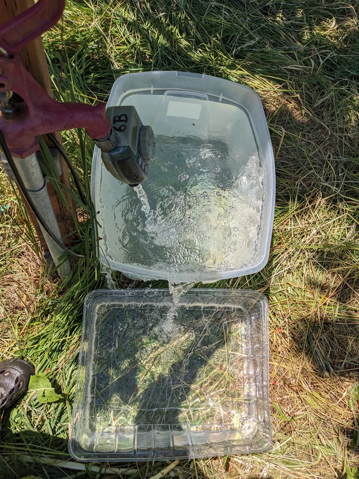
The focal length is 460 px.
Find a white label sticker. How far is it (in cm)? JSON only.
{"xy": [184, 109], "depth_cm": 107.8}
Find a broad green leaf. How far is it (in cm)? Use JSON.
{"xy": [42, 388], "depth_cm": 95.0}
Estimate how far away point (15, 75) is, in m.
0.60
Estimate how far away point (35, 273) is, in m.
1.02
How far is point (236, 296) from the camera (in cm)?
106.6
